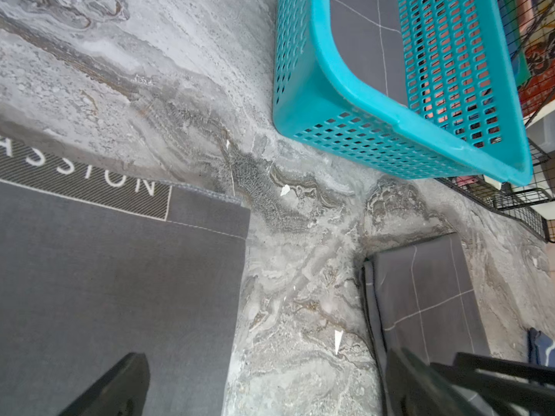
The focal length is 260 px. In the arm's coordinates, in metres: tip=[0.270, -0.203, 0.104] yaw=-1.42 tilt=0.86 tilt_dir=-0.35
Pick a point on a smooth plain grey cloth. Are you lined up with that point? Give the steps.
Smooth plain grey cloth: at (47, 283)
Going straight down, the gripper lands at: (210, 328)
Error right in the image ≈ -0.082 m
Error up in the image ≈ 0.025 m
Image right, in the arm's axes = (cos(yaw), sin(yaw)) = (cos(-1.42), sin(-1.42)) = (0.150, -0.989)
Image up, in the arm's axes = (-sin(yaw), cos(yaw)) = (0.989, 0.150)
Move = error right × image right + error up × image up = -0.082 × (0.150, -0.989) + 0.025 × (0.989, 0.150) = (0.012, 0.085) m
Goal = tip + move = (0.270, -0.203) + (0.012, 0.085) = (0.282, -0.118) m
Distance to move = √(0.012² + 0.085²) = 0.086 m
Lined up (within 0.02 m)? 0.086 ≥ 0.02, so no
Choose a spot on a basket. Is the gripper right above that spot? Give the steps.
Basket: at (333, 114)
Going straight down, the gripper lands at: (210, 328)
Error right in the image ≈ 0.062 m
Error up in the image ≈ 0.128 m
Image right, in the arm's axes = (cos(yaw), sin(yaw)) = (cos(-1.42), sin(-1.42)) = (0.150, -0.989)
Image up, in the arm's axes = (-sin(yaw), cos(yaw)) = (0.989, 0.150)
Move = error right × image right + error up × image up = 0.062 × (0.150, -0.989) + 0.128 × (0.989, 0.150) = (0.136, -0.042) m
Goal = tip + move = (0.270, -0.203) + (0.136, -0.042) = (0.406, -0.245) m
Distance to move = √(0.136² + (-0.042)²) = 0.142 m
Lined up (within 0.02 m)? 0.142 ≥ 0.02, so no
